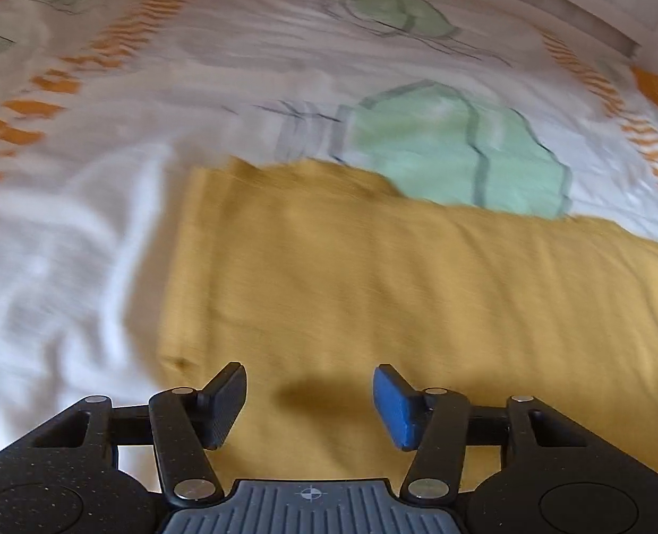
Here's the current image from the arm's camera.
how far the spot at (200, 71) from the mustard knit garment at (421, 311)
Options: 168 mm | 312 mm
312 mm

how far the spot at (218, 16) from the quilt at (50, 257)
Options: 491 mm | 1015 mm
491 mm

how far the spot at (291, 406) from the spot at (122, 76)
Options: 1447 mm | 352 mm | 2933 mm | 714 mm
352 mm

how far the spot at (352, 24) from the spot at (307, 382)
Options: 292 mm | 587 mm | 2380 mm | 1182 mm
587 mm

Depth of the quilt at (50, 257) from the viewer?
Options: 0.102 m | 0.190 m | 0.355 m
0.190 m

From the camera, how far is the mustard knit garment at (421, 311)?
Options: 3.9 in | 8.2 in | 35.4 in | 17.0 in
8.2 in

